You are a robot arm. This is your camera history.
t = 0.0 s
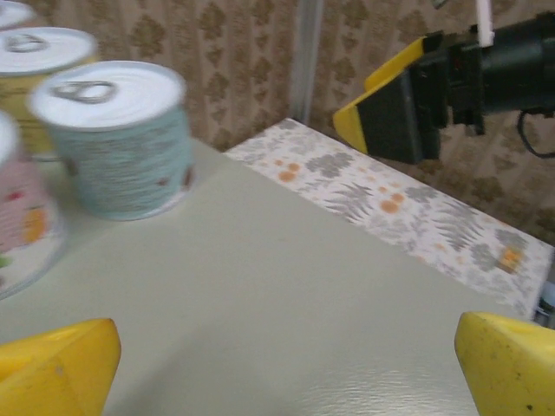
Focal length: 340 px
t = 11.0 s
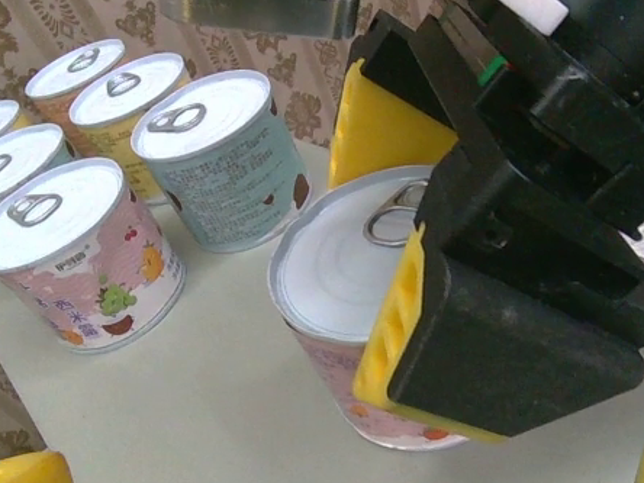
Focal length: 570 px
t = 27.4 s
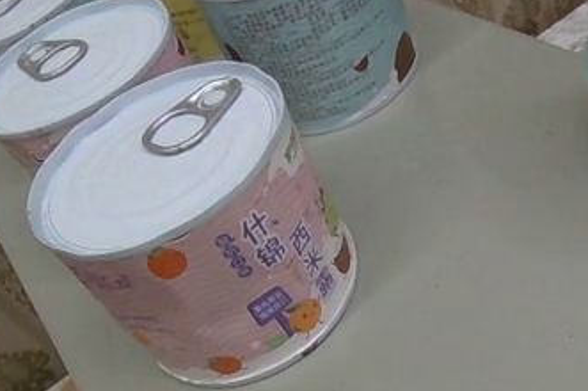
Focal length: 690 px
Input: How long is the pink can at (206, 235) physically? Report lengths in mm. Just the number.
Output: 95
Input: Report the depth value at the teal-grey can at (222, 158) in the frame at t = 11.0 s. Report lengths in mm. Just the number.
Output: 258
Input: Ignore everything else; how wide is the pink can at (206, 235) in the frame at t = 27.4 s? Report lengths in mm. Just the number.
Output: 66
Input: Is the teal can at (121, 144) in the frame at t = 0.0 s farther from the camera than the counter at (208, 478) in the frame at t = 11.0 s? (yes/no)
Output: No.
